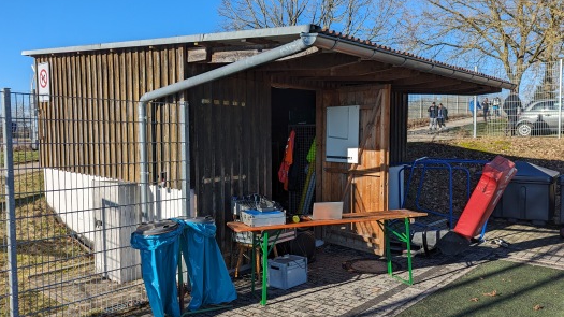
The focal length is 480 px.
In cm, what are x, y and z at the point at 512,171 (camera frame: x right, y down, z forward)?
(354, 20, 728)

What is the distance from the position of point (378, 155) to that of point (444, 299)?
7.74 feet

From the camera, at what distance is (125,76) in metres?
6.24

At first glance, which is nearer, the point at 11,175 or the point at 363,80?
the point at 11,175

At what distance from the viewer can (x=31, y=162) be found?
180 inches

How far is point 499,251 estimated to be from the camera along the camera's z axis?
7.21m

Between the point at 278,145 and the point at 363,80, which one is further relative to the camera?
the point at 278,145

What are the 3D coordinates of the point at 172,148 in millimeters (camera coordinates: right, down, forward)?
(-1286, -113, 5608)

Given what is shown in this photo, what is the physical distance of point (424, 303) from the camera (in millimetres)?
5043

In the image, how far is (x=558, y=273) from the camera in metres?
6.04

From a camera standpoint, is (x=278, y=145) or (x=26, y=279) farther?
(x=278, y=145)

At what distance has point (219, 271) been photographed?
16.4 feet

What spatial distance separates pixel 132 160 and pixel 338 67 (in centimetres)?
291

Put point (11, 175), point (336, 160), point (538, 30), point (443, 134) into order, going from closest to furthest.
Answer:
point (11, 175)
point (336, 160)
point (443, 134)
point (538, 30)

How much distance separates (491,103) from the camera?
48.3 feet

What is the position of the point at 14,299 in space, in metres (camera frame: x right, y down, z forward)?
(-2.27, 1.20, 4.04)

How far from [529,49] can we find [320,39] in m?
17.4

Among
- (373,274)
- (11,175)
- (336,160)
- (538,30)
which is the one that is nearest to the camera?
(11,175)

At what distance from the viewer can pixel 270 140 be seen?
673 cm

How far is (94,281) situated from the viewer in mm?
5835

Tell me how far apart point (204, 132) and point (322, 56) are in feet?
5.49

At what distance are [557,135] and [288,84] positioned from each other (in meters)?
10.1

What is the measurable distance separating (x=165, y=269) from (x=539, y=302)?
3917 millimetres
